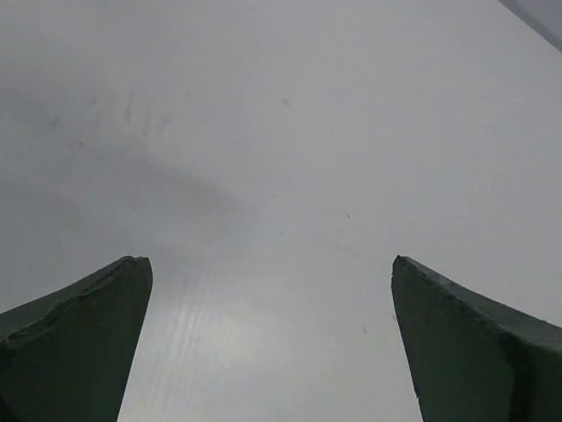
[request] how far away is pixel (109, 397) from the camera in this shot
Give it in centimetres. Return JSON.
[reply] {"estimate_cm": 11.4}
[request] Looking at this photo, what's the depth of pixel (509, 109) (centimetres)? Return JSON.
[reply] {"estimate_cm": 37.2}
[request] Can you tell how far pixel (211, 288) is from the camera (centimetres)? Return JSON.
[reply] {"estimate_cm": 24.9}
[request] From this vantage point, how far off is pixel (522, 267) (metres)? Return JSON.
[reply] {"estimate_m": 0.375}
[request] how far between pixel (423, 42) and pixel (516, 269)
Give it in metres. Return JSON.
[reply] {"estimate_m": 0.210}
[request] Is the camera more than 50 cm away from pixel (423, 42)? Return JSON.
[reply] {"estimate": false}
